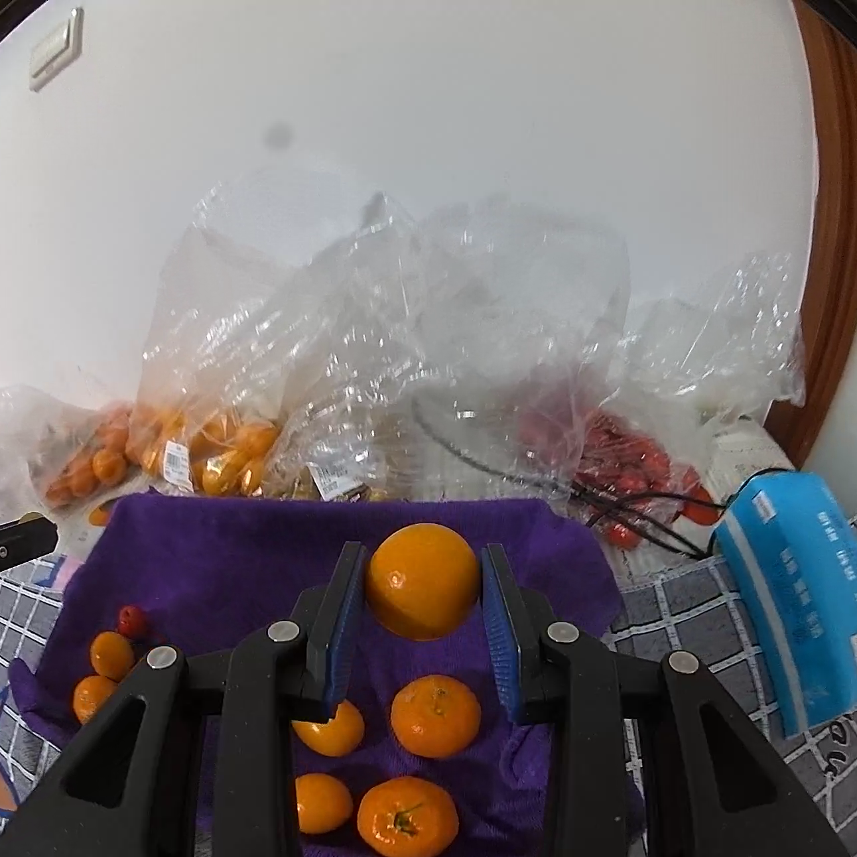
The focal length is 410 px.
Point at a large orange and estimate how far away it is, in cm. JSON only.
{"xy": [424, 582], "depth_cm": 10.1}
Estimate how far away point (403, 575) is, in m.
0.10
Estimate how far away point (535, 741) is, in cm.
14.5
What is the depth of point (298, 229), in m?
0.29
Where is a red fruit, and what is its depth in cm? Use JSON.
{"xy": [133, 624], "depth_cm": 20.2}
